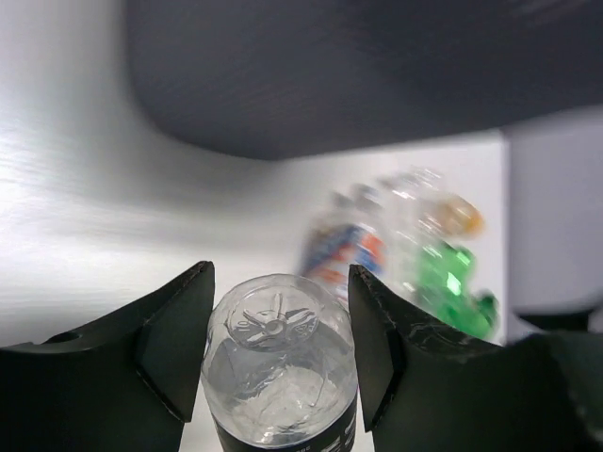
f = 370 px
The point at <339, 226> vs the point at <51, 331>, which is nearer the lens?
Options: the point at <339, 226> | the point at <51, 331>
the point at <51, 331>
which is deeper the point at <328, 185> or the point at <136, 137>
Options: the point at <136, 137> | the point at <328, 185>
the point at <328, 185>
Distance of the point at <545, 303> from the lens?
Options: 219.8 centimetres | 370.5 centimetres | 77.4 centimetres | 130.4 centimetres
77.4 centimetres
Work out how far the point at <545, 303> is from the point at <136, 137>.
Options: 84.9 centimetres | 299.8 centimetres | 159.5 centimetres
84.9 centimetres
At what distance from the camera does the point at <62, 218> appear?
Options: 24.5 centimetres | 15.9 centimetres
24.5 centimetres
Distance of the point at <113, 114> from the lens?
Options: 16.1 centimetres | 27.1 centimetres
27.1 centimetres
